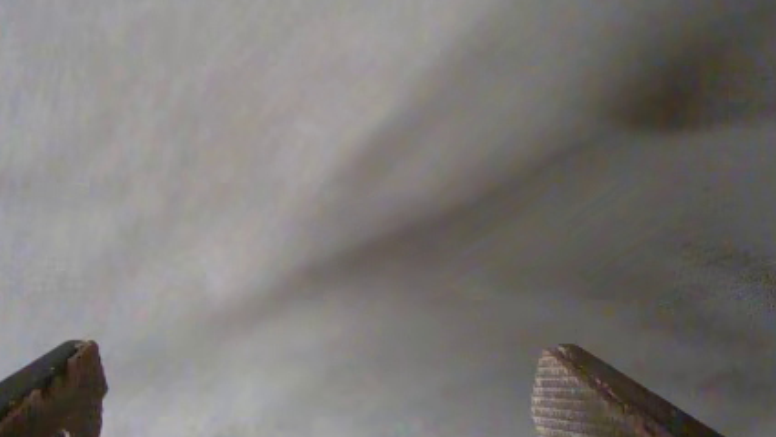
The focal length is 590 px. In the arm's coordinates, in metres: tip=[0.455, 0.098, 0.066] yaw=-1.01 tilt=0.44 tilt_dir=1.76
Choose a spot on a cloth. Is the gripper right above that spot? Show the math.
Cloth: pixel (285, 70)
Spot straight below the gripper: (425, 225)
Gap right in the image ≈ -0.041 m
Gap up in the image ≈ 0.039 m
Image right, in the arm's axes = (cos(yaw), sin(yaw)) = (cos(-1.01), sin(-1.01)) = (0.532, -0.847)
Image up, in the arm's axes = (-sin(yaw), cos(yaw)) = (0.847, 0.532)
Move = gap right × image right + gap up × image up = -0.041 × (0.532, -0.847) + 0.039 × (0.847, 0.532) = (0.011, 0.055) m
New position = tip + move = (0.455, 0.098) + (0.011, 0.055) = (0.466, 0.153) m
Distance to move = √(0.011² + 0.055²) = 0.056 m
Lined up (within 0.02 m)? 0.056 ≥ 0.02, so no
